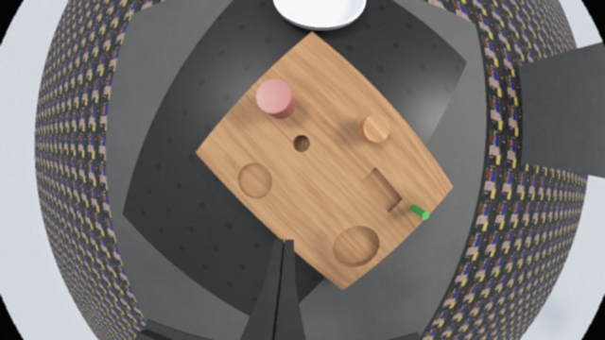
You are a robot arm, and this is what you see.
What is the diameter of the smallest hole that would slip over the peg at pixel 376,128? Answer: 2 centimetres.
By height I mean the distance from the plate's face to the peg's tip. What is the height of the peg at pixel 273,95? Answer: 4 centimetres.
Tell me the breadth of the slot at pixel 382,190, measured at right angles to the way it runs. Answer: 2 centimetres.
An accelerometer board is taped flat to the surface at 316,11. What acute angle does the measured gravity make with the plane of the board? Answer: 90°.
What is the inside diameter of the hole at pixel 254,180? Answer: 3 centimetres.
